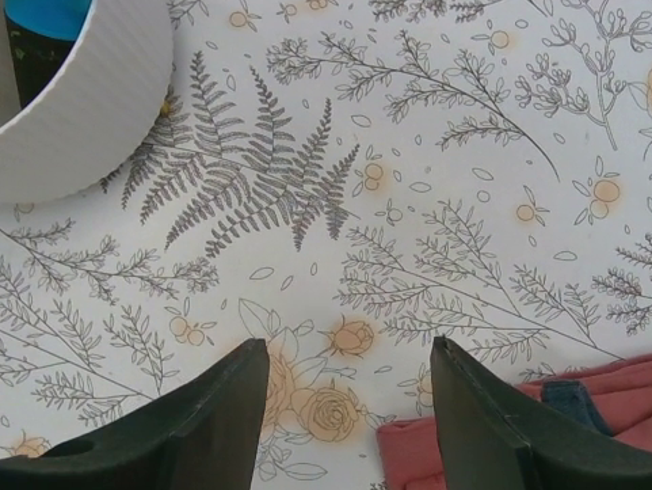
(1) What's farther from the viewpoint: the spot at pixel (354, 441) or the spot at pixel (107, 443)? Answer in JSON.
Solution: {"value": "spot at pixel (354, 441)"}
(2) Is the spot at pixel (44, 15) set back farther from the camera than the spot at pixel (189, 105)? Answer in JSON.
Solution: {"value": false}
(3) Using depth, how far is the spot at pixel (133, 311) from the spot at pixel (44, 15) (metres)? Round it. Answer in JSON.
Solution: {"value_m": 0.14}
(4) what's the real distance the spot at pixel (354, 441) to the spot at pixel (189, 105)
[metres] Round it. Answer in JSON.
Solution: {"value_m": 0.19}
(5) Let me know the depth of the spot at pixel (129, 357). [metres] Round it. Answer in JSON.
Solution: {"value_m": 0.27}
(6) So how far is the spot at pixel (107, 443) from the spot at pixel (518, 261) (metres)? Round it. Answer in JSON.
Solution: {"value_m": 0.22}
